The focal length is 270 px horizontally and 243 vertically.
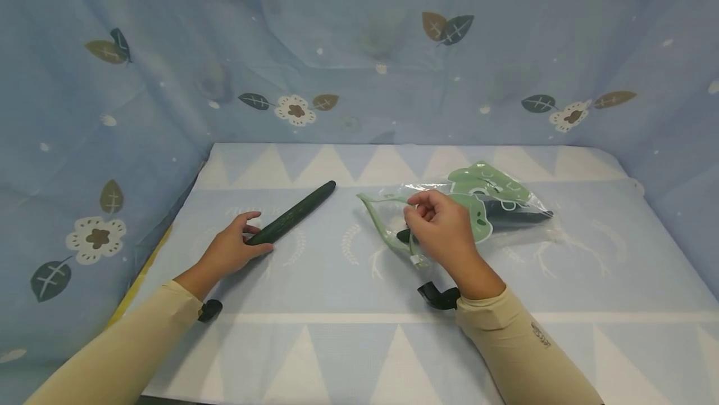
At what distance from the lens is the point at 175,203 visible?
60.5 cm

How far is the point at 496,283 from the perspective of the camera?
326 millimetres

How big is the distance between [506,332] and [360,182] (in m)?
0.418

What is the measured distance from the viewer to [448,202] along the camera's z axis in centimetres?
35.1

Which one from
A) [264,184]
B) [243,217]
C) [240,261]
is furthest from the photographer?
[264,184]

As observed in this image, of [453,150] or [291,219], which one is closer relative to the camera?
[291,219]

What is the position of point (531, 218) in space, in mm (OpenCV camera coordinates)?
(330, 32, 517)

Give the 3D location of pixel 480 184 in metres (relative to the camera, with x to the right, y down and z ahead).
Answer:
(0.249, -0.043, 0.558)

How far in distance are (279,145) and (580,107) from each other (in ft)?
2.324

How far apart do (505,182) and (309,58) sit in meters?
0.486

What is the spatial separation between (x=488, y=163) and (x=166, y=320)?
2.158 ft

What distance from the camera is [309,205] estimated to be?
574mm

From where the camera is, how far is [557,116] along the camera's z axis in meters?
0.588

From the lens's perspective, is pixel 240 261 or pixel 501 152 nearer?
pixel 240 261

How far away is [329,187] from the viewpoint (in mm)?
598

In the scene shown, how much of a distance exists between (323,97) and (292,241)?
357 millimetres

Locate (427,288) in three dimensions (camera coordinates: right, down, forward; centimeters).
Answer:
(9.8, 14.1, 39.5)

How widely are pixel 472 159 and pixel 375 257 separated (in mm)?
352

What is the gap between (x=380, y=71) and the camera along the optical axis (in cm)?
53.0

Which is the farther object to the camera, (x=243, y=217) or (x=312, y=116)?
(x=312, y=116)

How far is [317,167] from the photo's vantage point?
650 mm

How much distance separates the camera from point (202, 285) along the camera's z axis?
0.382 meters

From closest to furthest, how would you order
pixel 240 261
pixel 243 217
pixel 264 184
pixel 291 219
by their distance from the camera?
1. pixel 240 261
2. pixel 243 217
3. pixel 291 219
4. pixel 264 184
